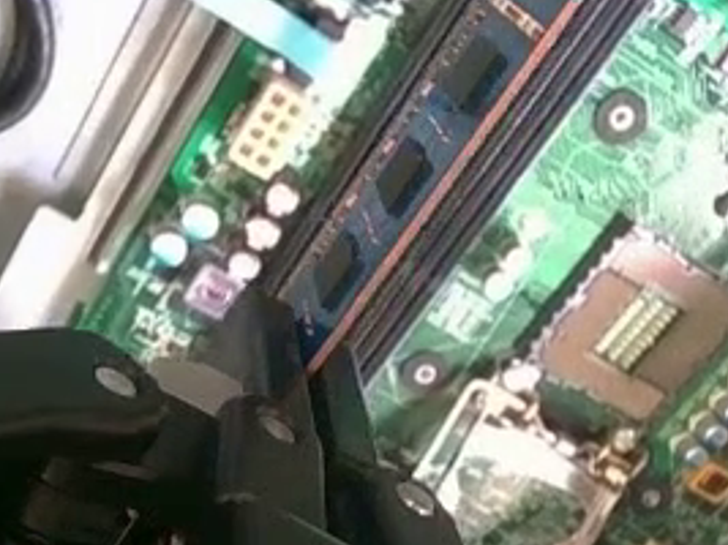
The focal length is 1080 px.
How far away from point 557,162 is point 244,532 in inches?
6.94

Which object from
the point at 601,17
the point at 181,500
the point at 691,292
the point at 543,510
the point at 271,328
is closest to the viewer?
the point at 181,500

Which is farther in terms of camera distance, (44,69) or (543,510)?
(543,510)

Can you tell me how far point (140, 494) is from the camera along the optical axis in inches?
4.17

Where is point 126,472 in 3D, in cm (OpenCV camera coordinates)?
(-2.4, 2.0, 10.5)

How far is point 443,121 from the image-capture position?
24.0 centimetres

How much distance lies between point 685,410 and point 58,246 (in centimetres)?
16.3

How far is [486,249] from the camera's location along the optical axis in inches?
10.23

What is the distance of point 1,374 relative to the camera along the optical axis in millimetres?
96

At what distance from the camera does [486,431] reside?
0.273m

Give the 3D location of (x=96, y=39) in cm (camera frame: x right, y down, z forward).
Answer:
(-6.0, -5.2, 24.4)

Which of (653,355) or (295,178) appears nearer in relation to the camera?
(295,178)

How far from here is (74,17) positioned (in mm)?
242

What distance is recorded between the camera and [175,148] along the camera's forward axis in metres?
0.242

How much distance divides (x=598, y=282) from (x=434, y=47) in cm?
7.0

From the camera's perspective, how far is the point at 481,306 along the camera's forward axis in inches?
10.45

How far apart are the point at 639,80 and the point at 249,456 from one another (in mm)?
165

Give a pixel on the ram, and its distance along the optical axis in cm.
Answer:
[464,80], 23.7 cm
